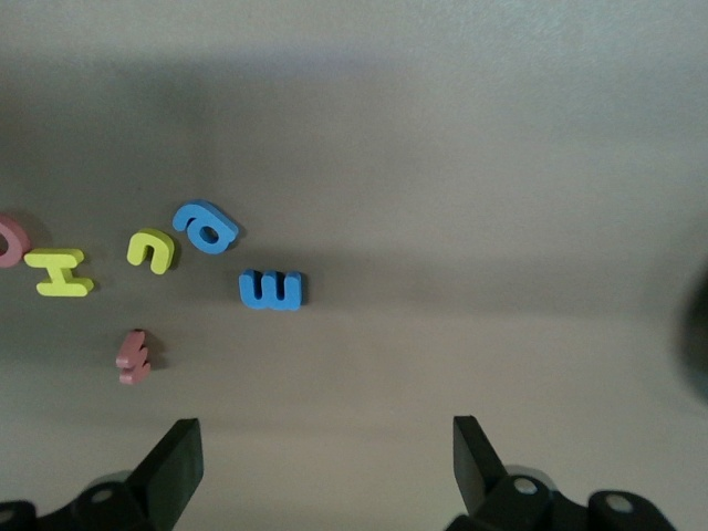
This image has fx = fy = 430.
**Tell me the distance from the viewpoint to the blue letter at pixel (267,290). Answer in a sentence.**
I'd estimate 25.8 cm.

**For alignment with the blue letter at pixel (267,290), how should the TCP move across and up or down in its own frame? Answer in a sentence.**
Move the gripper 4.2 cm to the left and 3.5 cm up.

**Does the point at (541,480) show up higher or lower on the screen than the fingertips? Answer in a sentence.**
The point at (541,480) is lower in the camera image.

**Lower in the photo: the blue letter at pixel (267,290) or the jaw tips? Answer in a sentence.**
The jaw tips are lower in the photo.

